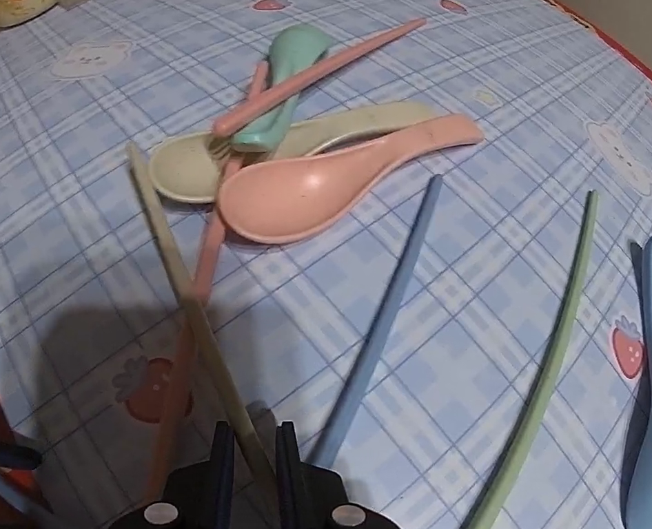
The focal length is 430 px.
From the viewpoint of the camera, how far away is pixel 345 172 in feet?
0.579

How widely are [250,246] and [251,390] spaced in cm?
6.0

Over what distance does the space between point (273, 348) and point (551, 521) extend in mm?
128

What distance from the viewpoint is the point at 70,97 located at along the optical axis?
0.720 ft

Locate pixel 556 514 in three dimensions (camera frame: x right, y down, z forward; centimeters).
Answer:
(9.4, 8.9, 12.5)

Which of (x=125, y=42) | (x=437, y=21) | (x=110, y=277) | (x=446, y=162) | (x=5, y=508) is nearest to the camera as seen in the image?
(x=5, y=508)

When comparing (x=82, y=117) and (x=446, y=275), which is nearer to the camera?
(x=446, y=275)

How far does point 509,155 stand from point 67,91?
269 mm

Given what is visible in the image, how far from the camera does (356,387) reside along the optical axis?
14.3 cm

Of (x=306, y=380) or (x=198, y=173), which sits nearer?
(x=306, y=380)

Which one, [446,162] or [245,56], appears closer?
[446,162]

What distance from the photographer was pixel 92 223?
0.559ft

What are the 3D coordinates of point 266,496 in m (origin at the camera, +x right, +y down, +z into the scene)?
(-0.017, 0.075, 0.121)

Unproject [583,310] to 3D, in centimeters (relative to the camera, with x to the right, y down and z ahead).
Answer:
(12.1, 1.6, 17.1)

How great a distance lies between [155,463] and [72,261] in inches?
3.77

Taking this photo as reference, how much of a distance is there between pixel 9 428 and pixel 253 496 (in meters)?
0.099

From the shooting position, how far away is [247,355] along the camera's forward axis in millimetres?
146

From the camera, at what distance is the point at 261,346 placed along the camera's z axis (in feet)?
0.487

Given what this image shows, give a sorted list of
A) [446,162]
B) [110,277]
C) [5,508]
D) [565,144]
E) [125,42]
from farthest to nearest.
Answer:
[125,42] → [565,144] → [446,162] → [110,277] → [5,508]

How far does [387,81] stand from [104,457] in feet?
0.793

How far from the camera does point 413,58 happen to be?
10.12 inches

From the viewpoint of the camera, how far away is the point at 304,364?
14.7cm

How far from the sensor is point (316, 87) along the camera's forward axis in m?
0.229
